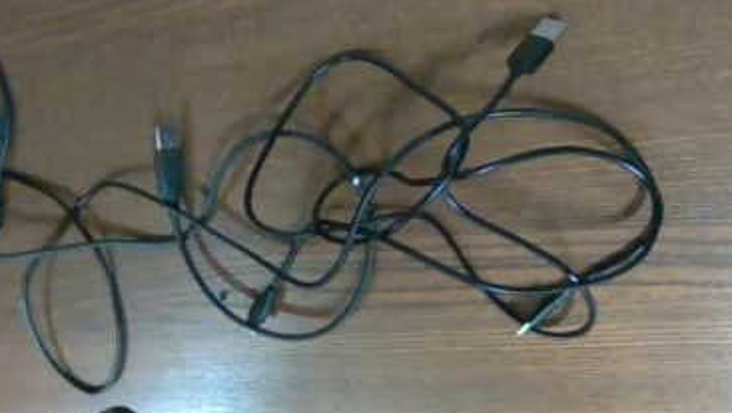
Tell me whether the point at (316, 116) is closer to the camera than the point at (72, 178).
Yes
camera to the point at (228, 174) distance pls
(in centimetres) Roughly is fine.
Approximately 36 centimeters
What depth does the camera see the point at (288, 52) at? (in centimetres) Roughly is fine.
Approximately 33 centimeters
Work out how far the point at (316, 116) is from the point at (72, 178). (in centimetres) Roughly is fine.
Approximately 17 centimeters
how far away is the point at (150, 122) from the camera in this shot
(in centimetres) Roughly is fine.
Approximately 38 centimeters
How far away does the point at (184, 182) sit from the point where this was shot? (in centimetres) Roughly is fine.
Approximately 37 centimeters
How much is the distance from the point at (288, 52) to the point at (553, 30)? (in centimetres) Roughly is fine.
Approximately 13 centimeters
